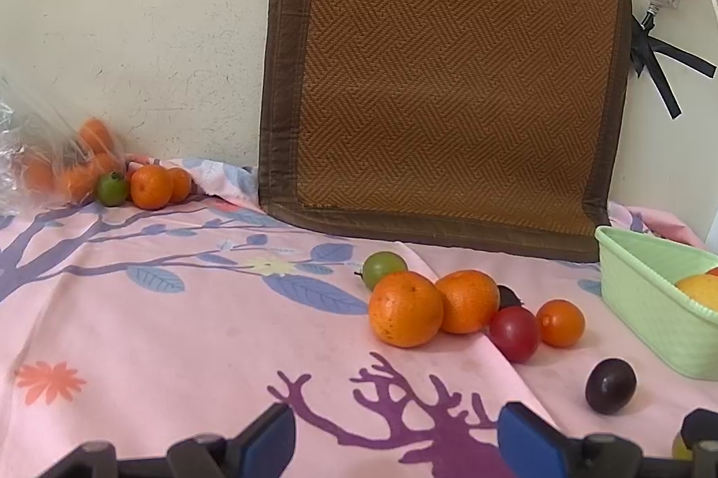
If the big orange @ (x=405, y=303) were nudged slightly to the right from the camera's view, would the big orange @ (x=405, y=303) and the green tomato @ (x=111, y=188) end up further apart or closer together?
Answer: further apart
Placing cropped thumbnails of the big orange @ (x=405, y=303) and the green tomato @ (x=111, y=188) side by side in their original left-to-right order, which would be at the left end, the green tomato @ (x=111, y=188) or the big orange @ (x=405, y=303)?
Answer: the green tomato
